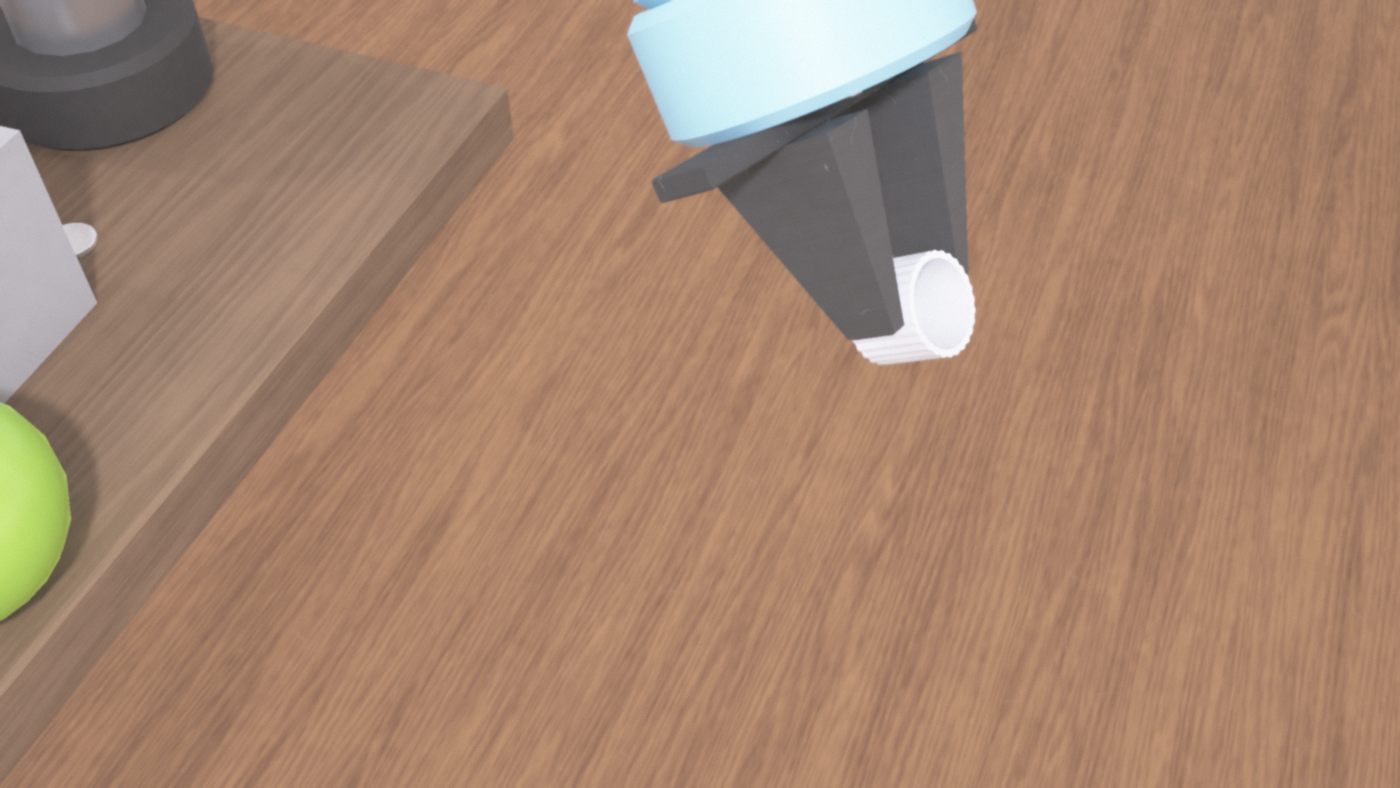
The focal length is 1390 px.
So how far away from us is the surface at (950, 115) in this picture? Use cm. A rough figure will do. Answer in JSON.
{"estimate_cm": 35}
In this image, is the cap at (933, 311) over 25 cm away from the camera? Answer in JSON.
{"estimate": true}
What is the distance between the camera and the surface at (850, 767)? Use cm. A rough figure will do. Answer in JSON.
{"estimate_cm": 126}
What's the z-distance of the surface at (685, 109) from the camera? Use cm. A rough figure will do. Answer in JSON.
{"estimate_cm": 33}
